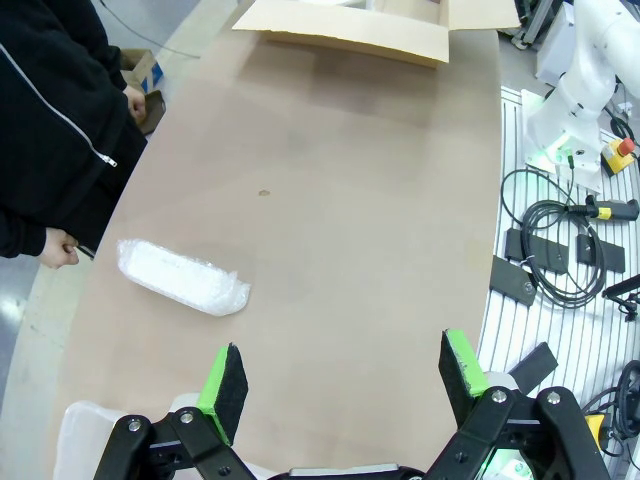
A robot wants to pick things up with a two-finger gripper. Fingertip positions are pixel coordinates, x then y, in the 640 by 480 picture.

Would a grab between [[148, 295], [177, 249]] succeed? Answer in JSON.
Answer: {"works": true}

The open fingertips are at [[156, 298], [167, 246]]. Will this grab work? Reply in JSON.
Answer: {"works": true}

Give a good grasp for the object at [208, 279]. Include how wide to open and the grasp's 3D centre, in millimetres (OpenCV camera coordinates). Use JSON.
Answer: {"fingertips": [[164, 304], [184, 250]], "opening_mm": 77, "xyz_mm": [-192, 43, 451]}

